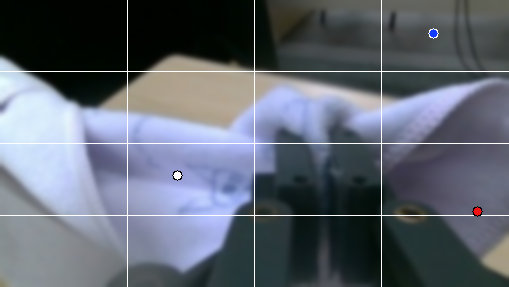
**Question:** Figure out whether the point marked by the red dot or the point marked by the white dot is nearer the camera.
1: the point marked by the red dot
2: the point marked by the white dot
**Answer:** 1: the point marked by the red dot

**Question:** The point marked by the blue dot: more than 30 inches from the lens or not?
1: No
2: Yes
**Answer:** 2: Yes

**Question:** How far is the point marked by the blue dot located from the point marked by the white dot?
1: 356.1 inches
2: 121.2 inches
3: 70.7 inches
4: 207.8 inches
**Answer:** 3: 70.7 inches

